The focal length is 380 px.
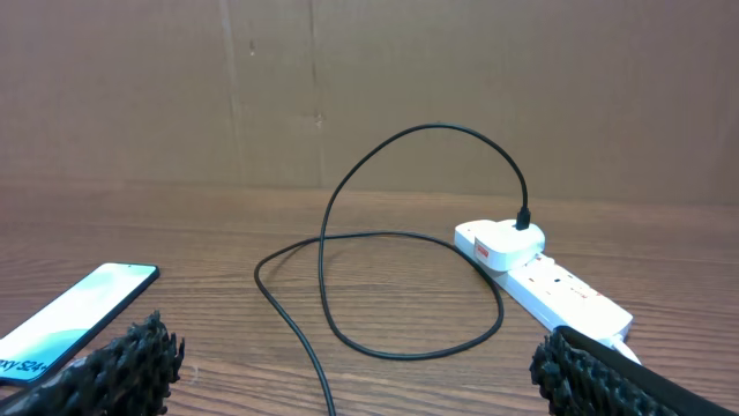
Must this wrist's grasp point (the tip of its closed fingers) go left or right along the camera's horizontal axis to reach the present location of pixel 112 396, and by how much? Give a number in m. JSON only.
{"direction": "left", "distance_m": 0.048}

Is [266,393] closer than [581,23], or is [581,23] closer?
[266,393]

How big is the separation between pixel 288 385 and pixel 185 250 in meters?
0.268

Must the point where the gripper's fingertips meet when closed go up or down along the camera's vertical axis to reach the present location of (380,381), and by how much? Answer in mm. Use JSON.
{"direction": "down", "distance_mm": 105}

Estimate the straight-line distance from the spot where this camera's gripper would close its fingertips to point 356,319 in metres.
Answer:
0.277

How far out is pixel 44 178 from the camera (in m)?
0.732

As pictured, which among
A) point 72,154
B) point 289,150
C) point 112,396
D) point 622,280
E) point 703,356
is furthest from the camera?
point 72,154

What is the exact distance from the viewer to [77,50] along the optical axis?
62.2 centimetres

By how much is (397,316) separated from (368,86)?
363mm

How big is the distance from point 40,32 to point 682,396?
0.874m

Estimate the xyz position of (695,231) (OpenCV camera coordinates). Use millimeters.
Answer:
(438, 34, 493)

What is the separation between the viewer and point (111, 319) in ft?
1.199

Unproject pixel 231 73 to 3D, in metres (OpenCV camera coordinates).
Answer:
(-0.217, -0.214, 0.601)

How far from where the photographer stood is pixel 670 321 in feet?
1.139

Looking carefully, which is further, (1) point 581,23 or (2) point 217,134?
(2) point 217,134

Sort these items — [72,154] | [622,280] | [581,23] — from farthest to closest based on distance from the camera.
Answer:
[72,154]
[581,23]
[622,280]

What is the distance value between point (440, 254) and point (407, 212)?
0.122 metres

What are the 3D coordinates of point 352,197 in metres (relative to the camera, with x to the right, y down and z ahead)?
(-0.022, -0.015, 0.618)

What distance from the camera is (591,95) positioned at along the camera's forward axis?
538 millimetres

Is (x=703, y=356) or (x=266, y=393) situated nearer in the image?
(x=266, y=393)

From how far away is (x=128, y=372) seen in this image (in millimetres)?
74

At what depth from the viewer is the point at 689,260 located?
436mm

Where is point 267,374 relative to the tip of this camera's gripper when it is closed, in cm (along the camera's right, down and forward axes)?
(-8.1, 10.3, 21.0)

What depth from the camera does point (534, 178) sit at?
59.9 cm

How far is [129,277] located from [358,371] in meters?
0.285

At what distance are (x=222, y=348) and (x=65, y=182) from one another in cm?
61.9

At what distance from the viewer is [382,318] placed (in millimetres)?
362
